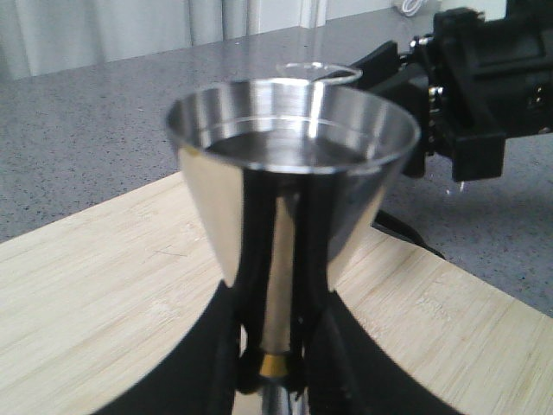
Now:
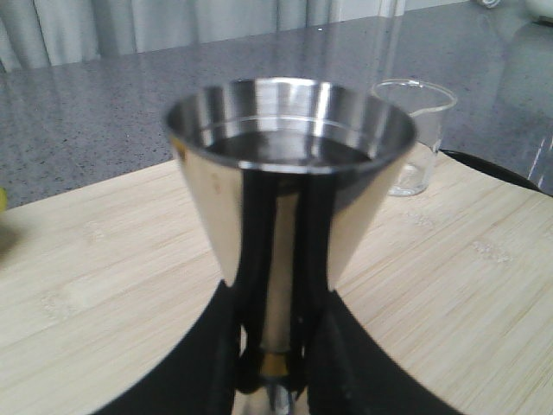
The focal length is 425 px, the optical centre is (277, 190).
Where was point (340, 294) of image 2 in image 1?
hidden
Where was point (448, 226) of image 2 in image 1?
hidden
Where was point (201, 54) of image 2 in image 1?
[105, 75]
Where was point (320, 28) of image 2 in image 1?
[237, 42]
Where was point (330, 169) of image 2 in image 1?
moved
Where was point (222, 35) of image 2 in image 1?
[131, 51]
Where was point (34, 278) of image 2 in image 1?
out of view
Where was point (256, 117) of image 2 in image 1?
moved
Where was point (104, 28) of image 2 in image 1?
out of view
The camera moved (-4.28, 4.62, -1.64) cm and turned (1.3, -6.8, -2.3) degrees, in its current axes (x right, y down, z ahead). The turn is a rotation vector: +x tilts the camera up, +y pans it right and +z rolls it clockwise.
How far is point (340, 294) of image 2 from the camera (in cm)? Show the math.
Match in image 1: hidden, so can't triangulate
Estimated depth ≈ 19.9 cm
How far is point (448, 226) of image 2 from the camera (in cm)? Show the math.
Match in image 1: hidden, so can't triangulate
Estimated depth ≈ 24.8 cm
